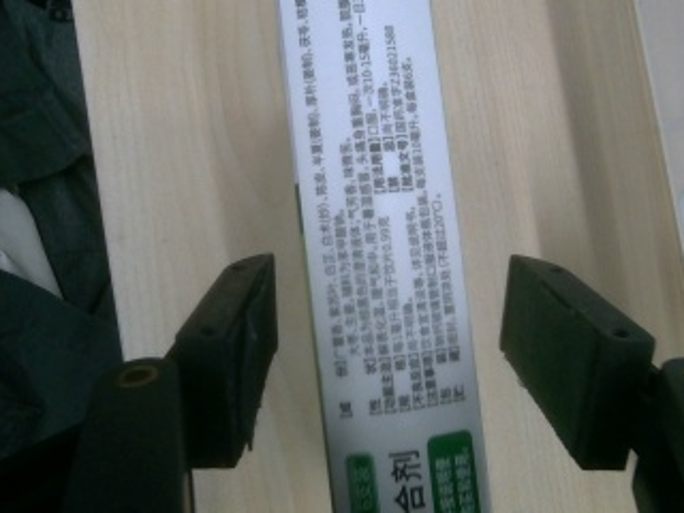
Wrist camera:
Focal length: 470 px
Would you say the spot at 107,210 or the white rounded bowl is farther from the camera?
Can't see any white rounded bowl.
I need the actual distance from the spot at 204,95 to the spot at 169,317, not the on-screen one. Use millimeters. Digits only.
83
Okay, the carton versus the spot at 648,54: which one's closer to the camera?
carton
